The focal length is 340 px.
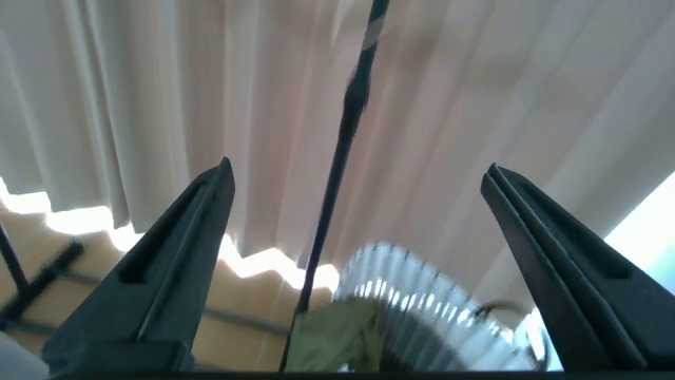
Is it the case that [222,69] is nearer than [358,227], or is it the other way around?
[222,69]

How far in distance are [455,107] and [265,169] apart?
0.52m

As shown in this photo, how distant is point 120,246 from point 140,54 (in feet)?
2.06

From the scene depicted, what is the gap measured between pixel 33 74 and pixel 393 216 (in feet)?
3.23

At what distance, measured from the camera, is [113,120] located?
859 millimetres

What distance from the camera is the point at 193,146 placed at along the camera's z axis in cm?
92.1

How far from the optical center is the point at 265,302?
1054 mm

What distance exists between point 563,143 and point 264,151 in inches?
30.13

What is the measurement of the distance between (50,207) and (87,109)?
0.43 meters

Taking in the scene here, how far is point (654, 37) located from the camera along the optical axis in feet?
2.27

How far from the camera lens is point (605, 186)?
2.791 feet

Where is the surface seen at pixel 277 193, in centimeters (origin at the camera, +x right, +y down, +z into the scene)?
(-16.9, 1.0, 102.9)

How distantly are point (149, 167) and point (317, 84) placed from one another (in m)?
0.55

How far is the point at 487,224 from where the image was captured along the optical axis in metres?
1.04

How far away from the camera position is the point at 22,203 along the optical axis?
1.08 m

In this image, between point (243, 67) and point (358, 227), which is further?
point (358, 227)

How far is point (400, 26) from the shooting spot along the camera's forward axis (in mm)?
695

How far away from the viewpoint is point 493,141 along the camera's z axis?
86.4cm

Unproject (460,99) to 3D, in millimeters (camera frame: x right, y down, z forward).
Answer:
(289, -209, 793)

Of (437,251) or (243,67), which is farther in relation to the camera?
(437,251)

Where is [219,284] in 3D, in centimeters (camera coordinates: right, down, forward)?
(-35.6, 29.2, 107.1)
